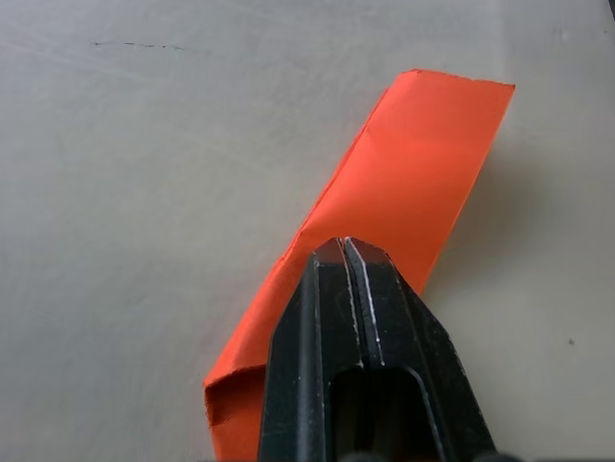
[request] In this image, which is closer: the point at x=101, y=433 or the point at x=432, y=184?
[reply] The point at x=101, y=433.
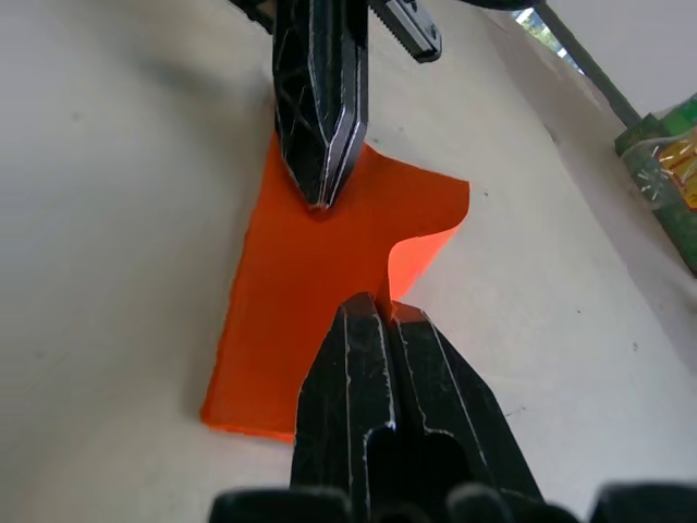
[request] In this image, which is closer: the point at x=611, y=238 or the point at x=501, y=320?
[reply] The point at x=501, y=320.
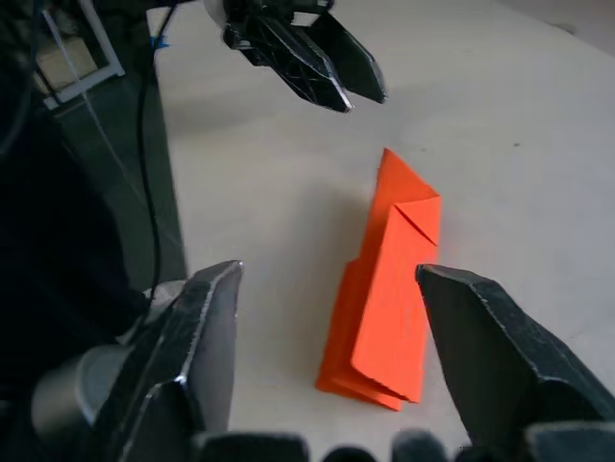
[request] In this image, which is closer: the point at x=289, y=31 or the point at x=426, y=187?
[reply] The point at x=289, y=31.
